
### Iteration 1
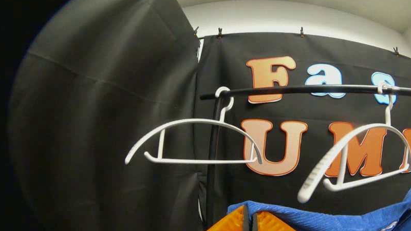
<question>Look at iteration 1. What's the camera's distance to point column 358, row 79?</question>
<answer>0.606 m.</answer>
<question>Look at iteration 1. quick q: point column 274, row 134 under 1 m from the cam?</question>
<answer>Yes.</answer>

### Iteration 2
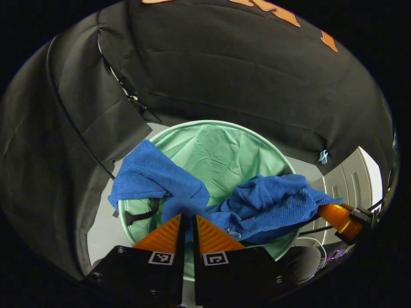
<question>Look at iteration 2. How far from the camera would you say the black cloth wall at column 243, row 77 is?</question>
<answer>0.601 m.</answer>
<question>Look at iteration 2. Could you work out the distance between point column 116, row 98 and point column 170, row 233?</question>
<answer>0.870 m.</answer>
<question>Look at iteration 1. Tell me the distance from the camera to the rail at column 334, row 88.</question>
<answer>0.233 m.</answer>
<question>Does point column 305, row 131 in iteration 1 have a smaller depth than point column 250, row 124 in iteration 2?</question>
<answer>Yes.</answer>
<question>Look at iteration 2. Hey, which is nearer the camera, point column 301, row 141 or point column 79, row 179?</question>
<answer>Point column 79, row 179.</answer>
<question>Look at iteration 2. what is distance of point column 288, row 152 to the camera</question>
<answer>1.000 m.</answer>
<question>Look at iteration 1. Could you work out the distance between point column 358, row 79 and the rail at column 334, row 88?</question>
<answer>0.738 m.</answer>
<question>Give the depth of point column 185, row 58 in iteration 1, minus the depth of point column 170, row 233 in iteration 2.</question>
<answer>0.827 m.</answer>
